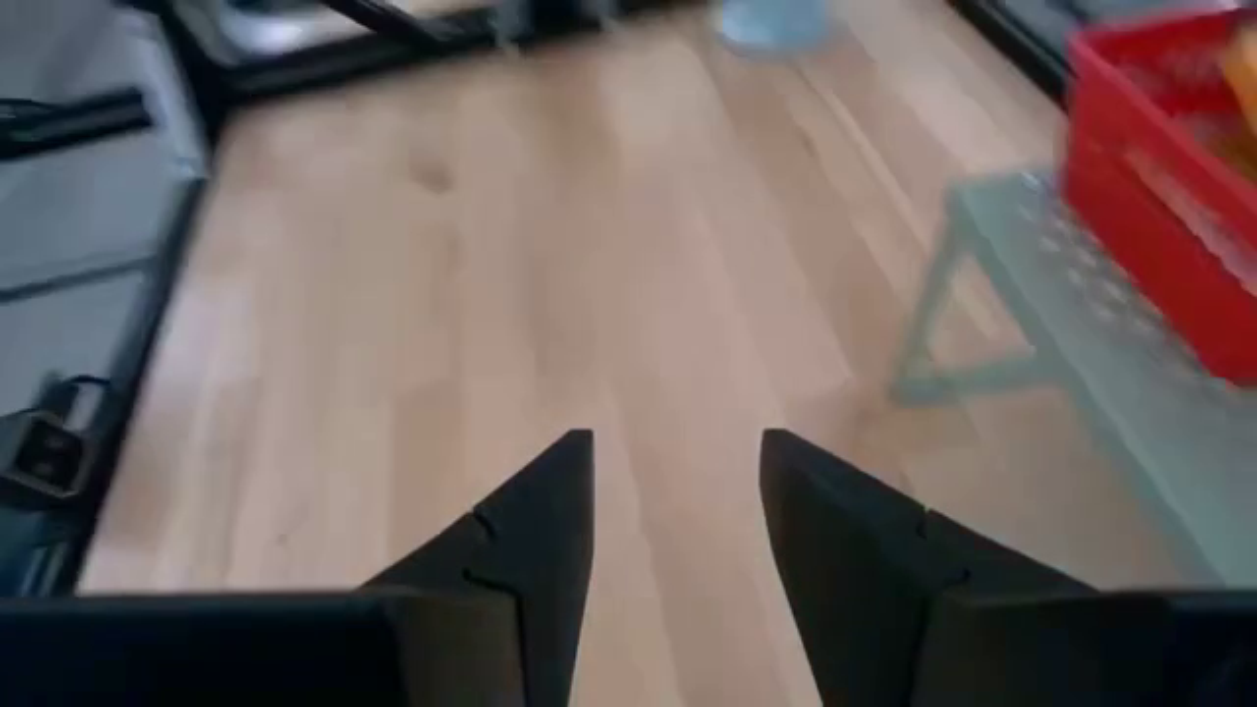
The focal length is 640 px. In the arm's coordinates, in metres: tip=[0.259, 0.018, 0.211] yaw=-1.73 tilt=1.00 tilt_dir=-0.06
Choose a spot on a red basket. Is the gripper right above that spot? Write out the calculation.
Red basket: at (1163, 199)
Going straight down, the gripper lands at: (727, 680)
Offset right in the image: about 0.138 m
Offset up in the image: about 0.093 m
Image right, in the arm's axes = (cos(yaw), sin(yaw)) = (cos(-1.73), sin(-1.73)) = (-0.159, -0.987)
Image up, in the arm's axes = (-sin(yaw), cos(yaw)) = (0.987, -0.159)
Move = offset right * image right + offset up * image up = 0.138 * (-0.159, -0.987) + 0.093 * (0.987, -0.159) = (0.070, -0.151) m
Goal = tip + move = (0.259, 0.018) + (0.070, -0.151) = (0.329, -0.133) m
Distance to move = sqrt(0.070^2 + (-0.151)^2) = 0.166 m
Lined up (within 0.02 m)? 0.166 >= 0.02, so no
